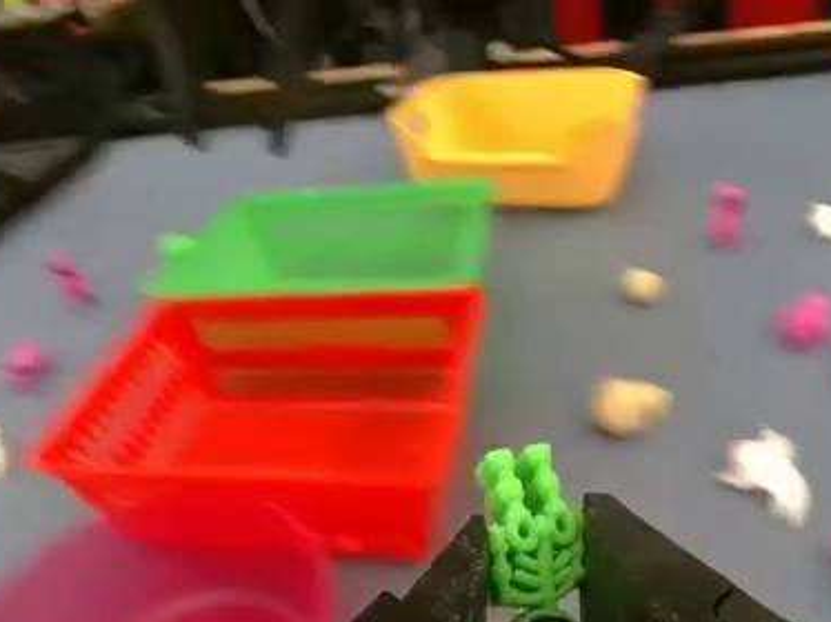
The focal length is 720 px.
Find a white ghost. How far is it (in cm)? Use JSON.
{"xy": [758, 469], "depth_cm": 26.6}
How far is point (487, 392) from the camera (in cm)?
33.7
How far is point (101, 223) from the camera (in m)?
0.563
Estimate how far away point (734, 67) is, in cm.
59.4
